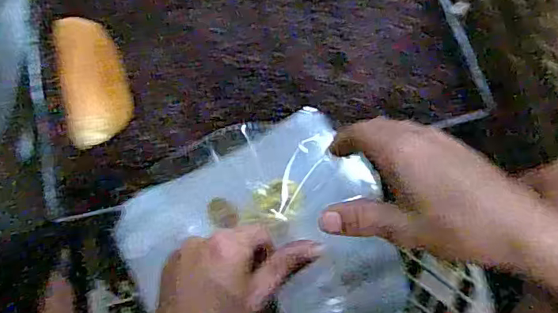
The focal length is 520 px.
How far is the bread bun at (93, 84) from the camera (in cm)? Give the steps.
Edges: (79, 17), (100, 145)
True size ≈ 13.5 cm
Apparent size = √((100 − 79)² + (145 − 17)²) = 130 px
Distance = focal length × true size / apparent size = 520 × 13.5 / 130 = 54.0 cm
